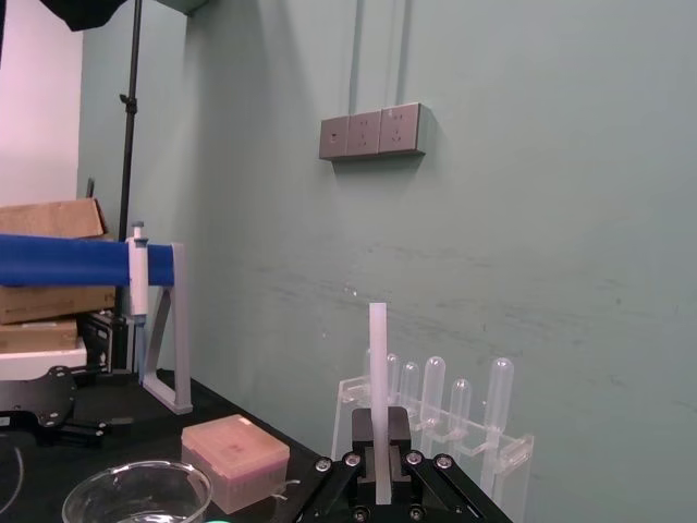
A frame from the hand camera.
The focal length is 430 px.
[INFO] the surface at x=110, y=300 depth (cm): 186
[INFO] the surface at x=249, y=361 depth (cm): 121
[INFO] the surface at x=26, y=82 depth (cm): 224
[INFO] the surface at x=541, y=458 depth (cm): 66
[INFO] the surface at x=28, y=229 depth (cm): 159
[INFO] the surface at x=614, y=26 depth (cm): 61
